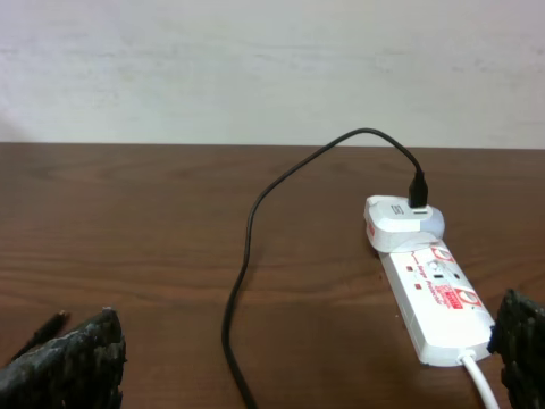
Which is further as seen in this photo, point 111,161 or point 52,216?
point 111,161

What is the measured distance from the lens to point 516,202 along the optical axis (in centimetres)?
45.6

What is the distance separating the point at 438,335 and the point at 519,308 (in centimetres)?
20.7

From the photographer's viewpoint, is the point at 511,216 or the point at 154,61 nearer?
the point at 511,216

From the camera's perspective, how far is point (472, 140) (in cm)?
60.4

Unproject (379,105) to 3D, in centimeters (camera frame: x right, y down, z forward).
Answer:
(17.3, -15.9, 57.8)

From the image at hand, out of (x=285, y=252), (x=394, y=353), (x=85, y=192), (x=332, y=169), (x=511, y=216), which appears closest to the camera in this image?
(x=394, y=353)

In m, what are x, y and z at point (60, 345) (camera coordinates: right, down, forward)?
(-0.044, 0.029, 0.079)

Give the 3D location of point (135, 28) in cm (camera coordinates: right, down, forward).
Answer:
(-19.3, -24.9, 53.2)

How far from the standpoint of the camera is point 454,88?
0.559 m

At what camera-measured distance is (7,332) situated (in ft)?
0.995

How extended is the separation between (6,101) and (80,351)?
0.662 metres

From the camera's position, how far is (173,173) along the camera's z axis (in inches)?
21.11

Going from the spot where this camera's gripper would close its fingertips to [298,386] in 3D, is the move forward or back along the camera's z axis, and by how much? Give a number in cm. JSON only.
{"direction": "forward", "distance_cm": 16.1}

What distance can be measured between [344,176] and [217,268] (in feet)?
0.807

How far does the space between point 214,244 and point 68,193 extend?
0.747ft

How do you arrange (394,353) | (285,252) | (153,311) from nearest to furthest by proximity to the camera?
(394,353) → (153,311) → (285,252)

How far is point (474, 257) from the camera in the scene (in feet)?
1.207

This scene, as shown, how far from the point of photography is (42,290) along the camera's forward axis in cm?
34.1

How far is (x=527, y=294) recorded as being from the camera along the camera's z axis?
0.321 metres

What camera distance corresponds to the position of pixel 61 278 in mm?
354

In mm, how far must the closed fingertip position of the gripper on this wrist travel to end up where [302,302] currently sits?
233

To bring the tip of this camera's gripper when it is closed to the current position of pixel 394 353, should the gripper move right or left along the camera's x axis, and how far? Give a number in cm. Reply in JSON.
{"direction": "right", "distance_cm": 8.7}

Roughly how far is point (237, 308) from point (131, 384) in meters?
0.096

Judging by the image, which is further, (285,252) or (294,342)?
(285,252)

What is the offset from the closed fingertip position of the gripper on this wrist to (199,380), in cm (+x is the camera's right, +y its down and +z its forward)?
(-5.8, 8.9, 16.8)

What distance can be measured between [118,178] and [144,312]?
10.30 inches
